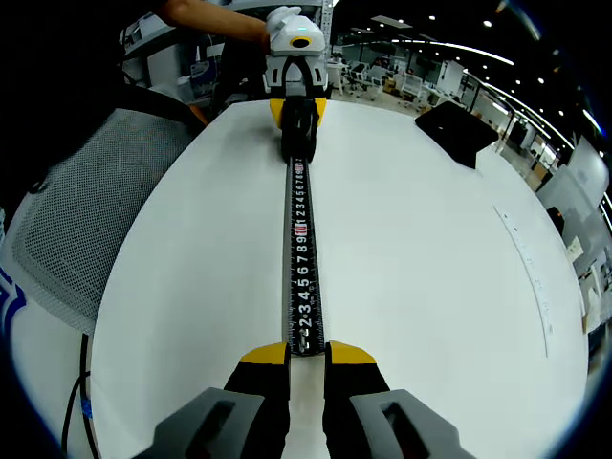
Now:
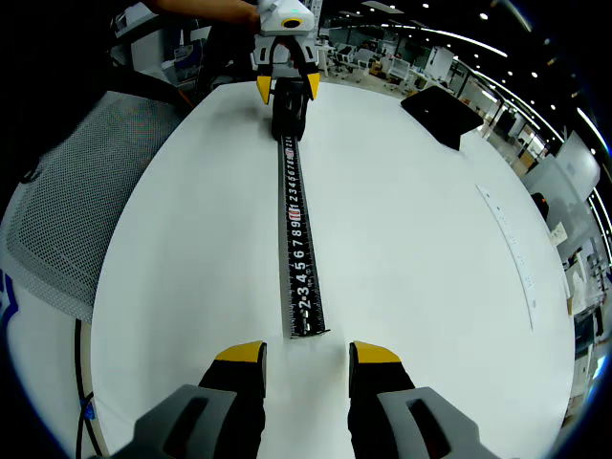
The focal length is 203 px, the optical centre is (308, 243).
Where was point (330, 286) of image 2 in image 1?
[337, 315]
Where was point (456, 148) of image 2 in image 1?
[472, 167]
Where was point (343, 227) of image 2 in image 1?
[354, 252]
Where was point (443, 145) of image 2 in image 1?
[458, 164]
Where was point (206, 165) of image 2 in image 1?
[216, 185]
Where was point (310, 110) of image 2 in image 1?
[321, 129]
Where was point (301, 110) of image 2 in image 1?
[311, 129]
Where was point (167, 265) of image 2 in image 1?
[172, 284]
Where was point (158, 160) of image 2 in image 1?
[169, 176]
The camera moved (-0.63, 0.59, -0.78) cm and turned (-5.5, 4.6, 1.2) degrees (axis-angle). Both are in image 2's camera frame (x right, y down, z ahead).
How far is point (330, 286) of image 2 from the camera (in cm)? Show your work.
In image 1: (337, 315)
Lens distortion: small
With the camera's turn undone = (337, 315) rotated by (5.5, -4.6, -1.2) degrees = (321, 293)
Shift in x = 321 - 330 = -9 px, too small to triangulate
Depth by eye: about 16.1 cm
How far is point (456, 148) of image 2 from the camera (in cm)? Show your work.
In image 1: (472, 167)
Lens distortion: too large to triangulate
Depth by eye: about 35.9 cm
